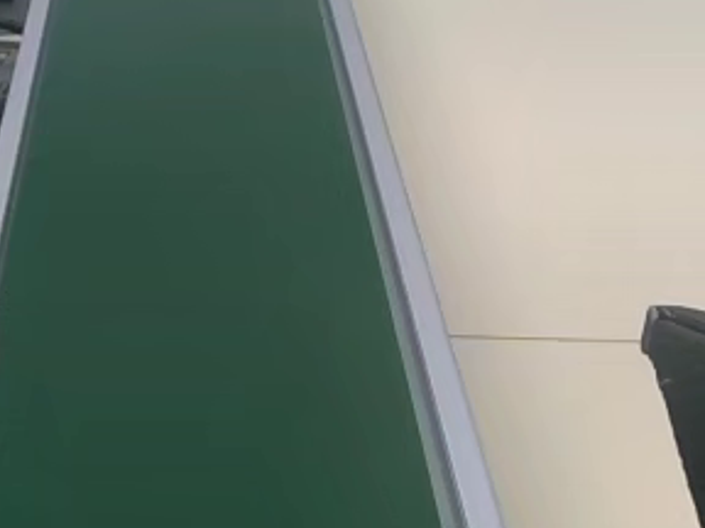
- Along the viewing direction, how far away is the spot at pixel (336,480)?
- 0.166m.
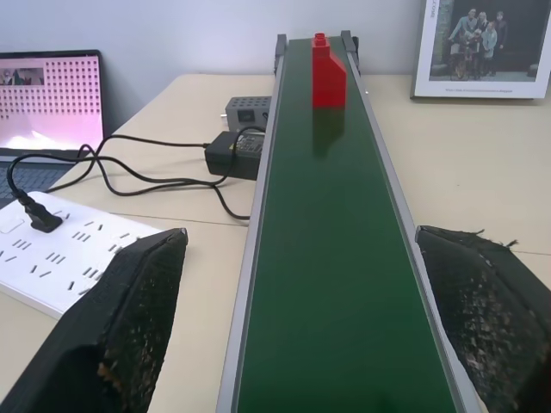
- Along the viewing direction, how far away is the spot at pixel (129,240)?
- 0.263m.
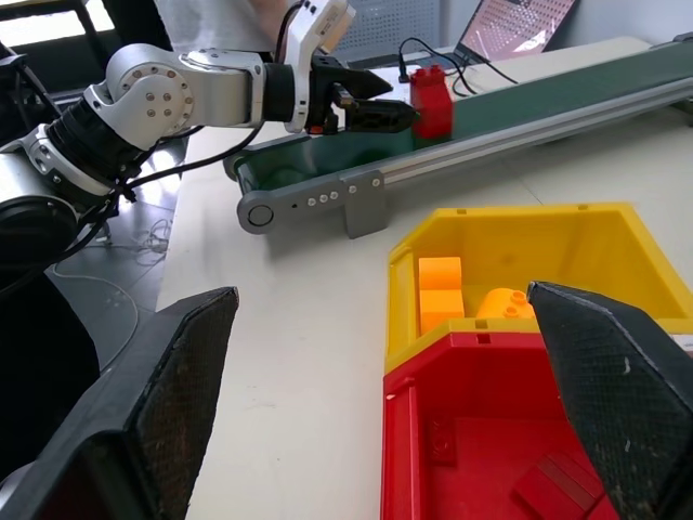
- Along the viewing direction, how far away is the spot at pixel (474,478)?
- 0.232m.
